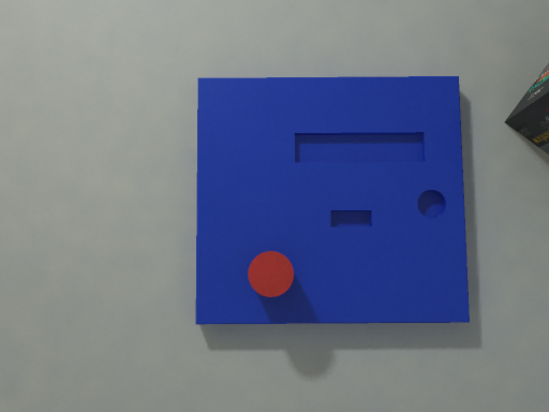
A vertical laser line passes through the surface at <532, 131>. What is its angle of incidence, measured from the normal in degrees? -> 90°
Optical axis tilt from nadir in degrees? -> 7°
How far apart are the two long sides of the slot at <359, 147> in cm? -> 1.5cm
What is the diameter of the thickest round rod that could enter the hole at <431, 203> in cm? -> 1.4cm
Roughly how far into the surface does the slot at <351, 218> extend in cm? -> 0.6cm
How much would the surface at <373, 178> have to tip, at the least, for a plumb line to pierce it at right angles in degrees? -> 0°
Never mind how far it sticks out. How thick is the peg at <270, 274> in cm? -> 2.0cm
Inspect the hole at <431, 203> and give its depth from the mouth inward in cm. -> 0.6cm
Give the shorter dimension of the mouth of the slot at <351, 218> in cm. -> 0.8cm
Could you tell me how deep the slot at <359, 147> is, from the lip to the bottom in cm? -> 0.5cm
